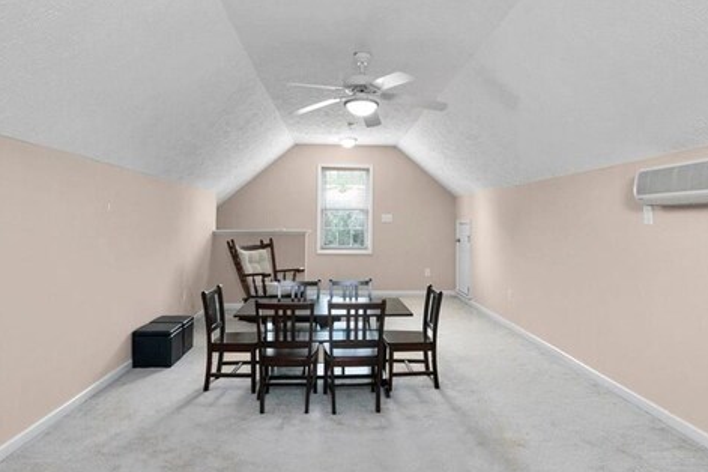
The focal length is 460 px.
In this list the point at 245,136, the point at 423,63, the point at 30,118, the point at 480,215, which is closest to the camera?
the point at 30,118

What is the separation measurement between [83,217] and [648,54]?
11.9 ft

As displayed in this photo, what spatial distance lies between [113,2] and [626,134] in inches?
123

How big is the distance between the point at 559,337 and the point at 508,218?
1847 millimetres

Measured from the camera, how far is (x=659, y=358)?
3.04 meters

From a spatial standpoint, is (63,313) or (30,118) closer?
(30,118)

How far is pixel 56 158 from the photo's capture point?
2.96 meters

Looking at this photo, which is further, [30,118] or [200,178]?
[200,178]

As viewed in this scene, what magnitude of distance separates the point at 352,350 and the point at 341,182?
5.11 meters

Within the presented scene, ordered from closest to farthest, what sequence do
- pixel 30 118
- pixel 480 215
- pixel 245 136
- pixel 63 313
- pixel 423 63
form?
pixel 30 118 → pixel 63 313 → pixel 423 63 → pixel 245 136 → pixel 480 215

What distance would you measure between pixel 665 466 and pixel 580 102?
227cm

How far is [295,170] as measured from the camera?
8073 mm

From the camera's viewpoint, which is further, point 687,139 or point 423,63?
point 423,63

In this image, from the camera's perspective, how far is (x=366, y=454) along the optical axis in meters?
2.55

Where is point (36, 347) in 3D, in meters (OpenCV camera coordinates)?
(-1.88, 0.67, 2.74)

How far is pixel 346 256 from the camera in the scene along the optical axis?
321 inches

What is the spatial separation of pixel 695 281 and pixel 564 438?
1228 millimetres

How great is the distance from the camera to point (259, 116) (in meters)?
5.18

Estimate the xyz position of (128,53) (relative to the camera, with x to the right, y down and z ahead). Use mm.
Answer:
(-1253, -1011, 2632)

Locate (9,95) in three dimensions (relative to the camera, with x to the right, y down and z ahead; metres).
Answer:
(-1.65, -0.67, 2.26)

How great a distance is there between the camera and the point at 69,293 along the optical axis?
309cm

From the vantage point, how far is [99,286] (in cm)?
349

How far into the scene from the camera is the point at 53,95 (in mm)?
2480
